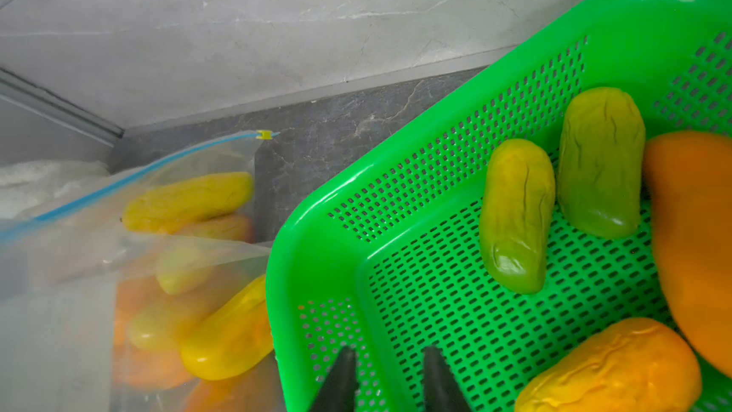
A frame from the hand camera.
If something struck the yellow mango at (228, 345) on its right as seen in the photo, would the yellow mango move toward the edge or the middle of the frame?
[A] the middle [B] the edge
[B]
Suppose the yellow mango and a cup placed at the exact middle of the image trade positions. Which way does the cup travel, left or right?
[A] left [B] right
[A]
